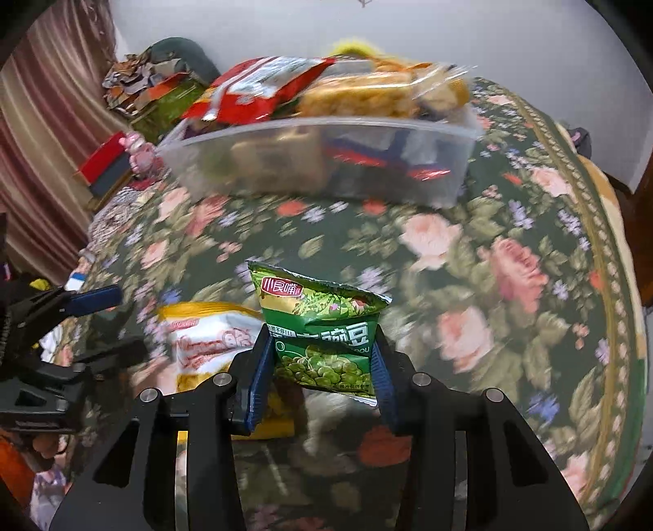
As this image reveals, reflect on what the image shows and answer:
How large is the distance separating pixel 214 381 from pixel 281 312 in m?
0.037

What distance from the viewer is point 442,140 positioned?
0.397 feet

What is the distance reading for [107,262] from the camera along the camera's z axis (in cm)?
22.0

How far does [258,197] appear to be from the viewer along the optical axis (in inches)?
8.19

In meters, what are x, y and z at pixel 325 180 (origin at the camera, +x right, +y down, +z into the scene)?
(0.005, -0.068, 0.181)

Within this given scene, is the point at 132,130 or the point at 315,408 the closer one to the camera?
the point at 315,408

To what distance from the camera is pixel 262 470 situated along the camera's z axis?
0.095 metres

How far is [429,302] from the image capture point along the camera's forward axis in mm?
131

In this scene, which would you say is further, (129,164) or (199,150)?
(129,164)

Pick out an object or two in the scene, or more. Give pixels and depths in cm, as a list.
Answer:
- green snack packet [320, 331]: 9.7 cm

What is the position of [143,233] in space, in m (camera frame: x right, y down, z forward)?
(-0.197, -0.042, 0.232)

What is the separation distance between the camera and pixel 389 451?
0.315 feet

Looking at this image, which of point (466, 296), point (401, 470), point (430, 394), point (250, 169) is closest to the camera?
point (430, 394)

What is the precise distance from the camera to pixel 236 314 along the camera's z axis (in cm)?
12.6

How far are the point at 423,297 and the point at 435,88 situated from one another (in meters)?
0.131

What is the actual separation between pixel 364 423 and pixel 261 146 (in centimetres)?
18.5

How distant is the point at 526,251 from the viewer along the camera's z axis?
0.135m

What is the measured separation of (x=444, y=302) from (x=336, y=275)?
0.066 m
